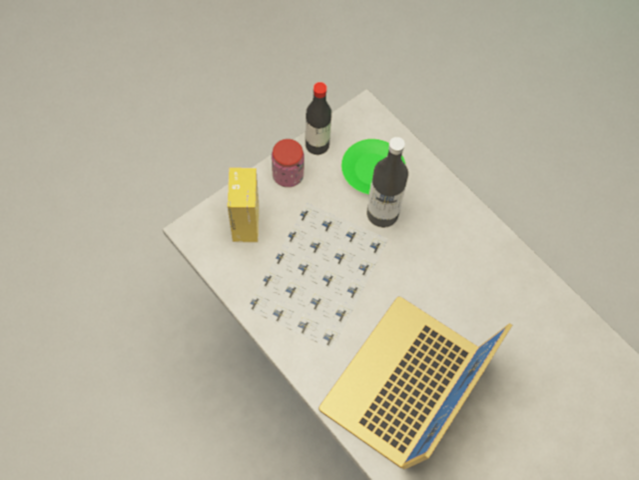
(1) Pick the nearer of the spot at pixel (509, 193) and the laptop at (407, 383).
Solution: the laptop at (407, 383)
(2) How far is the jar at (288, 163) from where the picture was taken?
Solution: 1.88 meters
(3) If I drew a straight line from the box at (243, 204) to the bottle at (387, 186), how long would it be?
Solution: 0.31 meters
